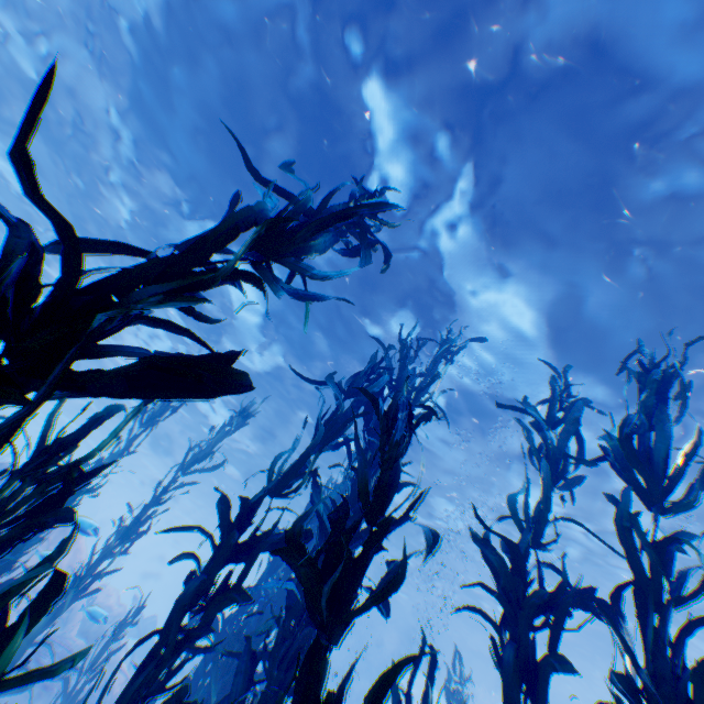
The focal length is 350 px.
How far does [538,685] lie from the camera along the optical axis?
227 centimetres

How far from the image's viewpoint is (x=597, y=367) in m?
9.44

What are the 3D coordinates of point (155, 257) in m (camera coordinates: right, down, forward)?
(-1.03, -0.49, 1.84)

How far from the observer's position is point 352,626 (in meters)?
27.1

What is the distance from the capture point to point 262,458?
2200 centimetres

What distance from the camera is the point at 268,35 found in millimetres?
7953

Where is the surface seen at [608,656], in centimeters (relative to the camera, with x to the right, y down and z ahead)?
(1372, 1624, 1880)

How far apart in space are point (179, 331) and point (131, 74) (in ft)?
40.6

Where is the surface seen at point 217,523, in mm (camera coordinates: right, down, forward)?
(-13985, 17752, 36531)

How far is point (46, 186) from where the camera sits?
14.6 m

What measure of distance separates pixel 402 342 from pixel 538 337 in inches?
242

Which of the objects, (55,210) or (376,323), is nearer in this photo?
(55,210)

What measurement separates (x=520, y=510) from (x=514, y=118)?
14.0 meters

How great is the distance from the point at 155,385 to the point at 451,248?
28.5 feet

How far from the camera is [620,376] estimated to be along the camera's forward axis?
932 centimetres

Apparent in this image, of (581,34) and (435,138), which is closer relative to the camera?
(581,34)

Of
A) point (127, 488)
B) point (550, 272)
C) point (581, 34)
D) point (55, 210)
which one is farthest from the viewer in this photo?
point (127, 488)

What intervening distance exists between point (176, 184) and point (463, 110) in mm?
9236

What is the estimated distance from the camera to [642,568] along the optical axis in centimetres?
238

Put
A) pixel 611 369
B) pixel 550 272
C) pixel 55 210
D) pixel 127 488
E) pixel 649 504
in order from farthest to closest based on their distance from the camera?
pixel 127 488, pixel 611 369, pixel 550 272, pixel 649 504, pixel 55 210

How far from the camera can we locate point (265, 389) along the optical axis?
17.0 m

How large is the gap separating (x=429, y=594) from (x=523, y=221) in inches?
998
